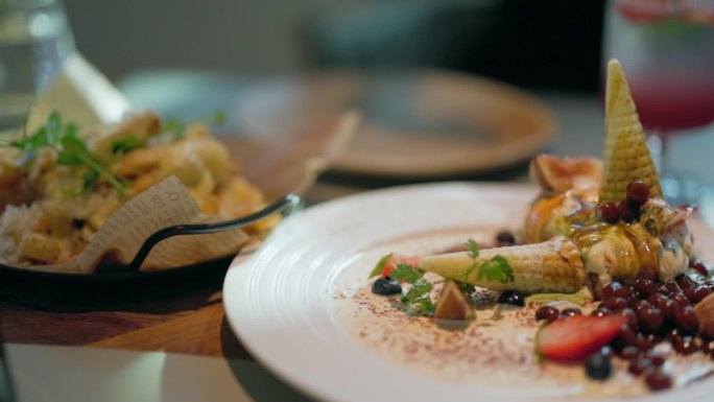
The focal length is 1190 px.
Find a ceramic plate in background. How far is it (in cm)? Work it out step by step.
Pixel: (404, 120)
Edges: (235, 104), (554, 133)
Apparent span = sqrt((554 - 235)^2 + (133 - 104)^2) = 320 px
True span ≈ 25.6 cm
Distance from the camera = focal length * true span / apparent span = 1190 * 25.6 / 320 = 95.2 cm
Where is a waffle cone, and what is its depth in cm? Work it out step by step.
Pixel: (624, 142)
Edges: (615, 60), (624, 197)
Apparent span = sqrt((624 - 615)^2 + (197 - 60)^2) = 137 px
True span ≈ 6.9 cm
Distance from the camera = focal length * true span / apparent span = 1190 * 6.9 / 137 = 59.9 cm
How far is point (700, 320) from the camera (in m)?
0.530
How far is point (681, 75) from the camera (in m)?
0.755
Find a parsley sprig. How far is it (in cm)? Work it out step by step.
Pixel: (66, 149)
Edges: (25, 133), (125, 187)
Apparent span = sqrt((125 - 25)^2 + (187 - 133)^2) = 114 px
True span ≈ 6.0 cm
Distance from the camera = focal length * true span / apparent span = 1190 * 6.0 / 114 = 62.6 cm
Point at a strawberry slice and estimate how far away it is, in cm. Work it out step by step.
Pixel: (577, 336)
Edges: (536, 348), (626, 321)
Apparent span = sqrt((626 - 536)^2 + (348 - 321)^2) = 94 px
True span ≈ 4.1 cm
Distance from the camera = focal length * true span / apparent span = 1190 * 4.1 / 94 = 51.9 cm
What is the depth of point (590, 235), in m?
0.569
